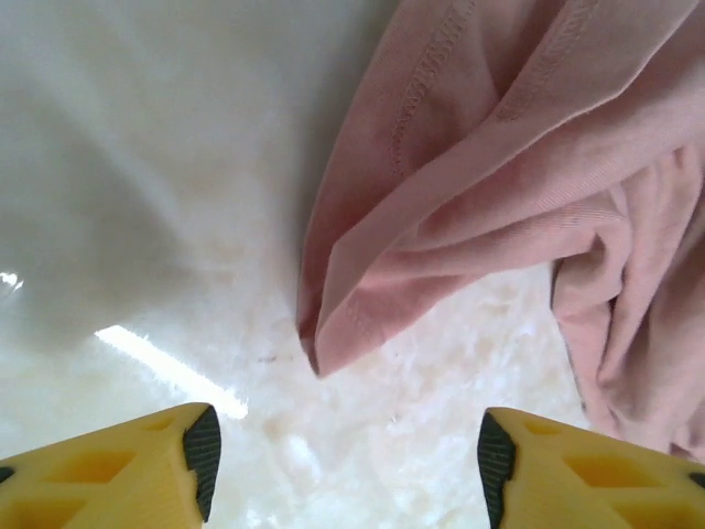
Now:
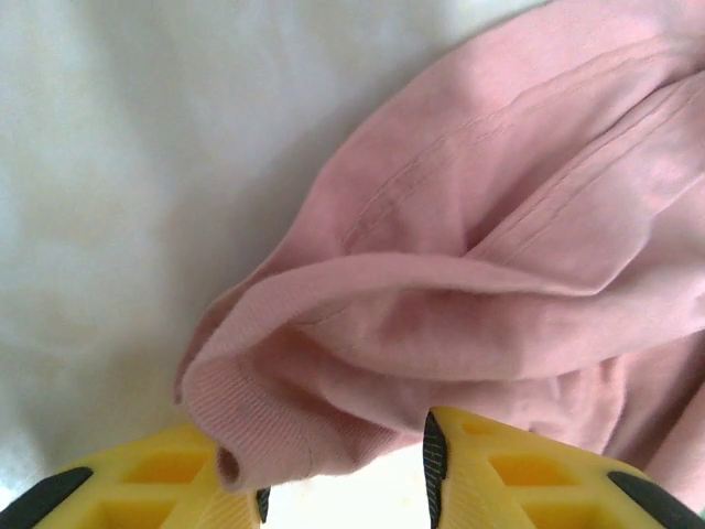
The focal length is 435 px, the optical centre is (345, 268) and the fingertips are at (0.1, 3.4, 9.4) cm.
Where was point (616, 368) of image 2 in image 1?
[686, 156]
